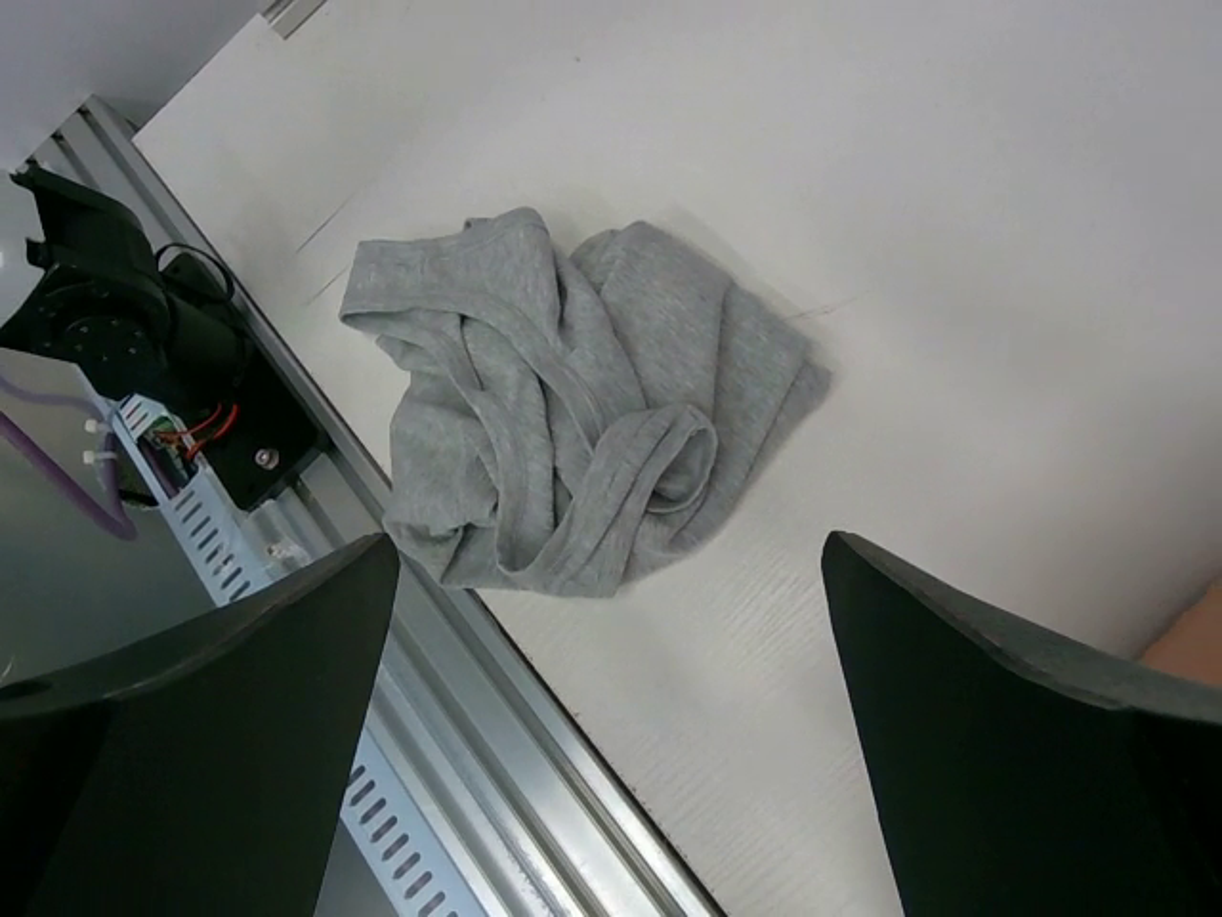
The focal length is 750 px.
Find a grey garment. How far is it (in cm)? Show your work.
Pixel: (596, 402)
Edge pixels: (392, 437), (805, 352)
Apparent size = √((805 - 392)² + (437 - 352)²) = 422 px
Physical size ≈ 21.6 cm
Depth = focal length · physical size / apparent size = 750 · 21.6 / 422 = 38.4 cm
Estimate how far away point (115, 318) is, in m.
0.357
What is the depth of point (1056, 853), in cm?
7.3
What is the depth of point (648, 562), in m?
0.376
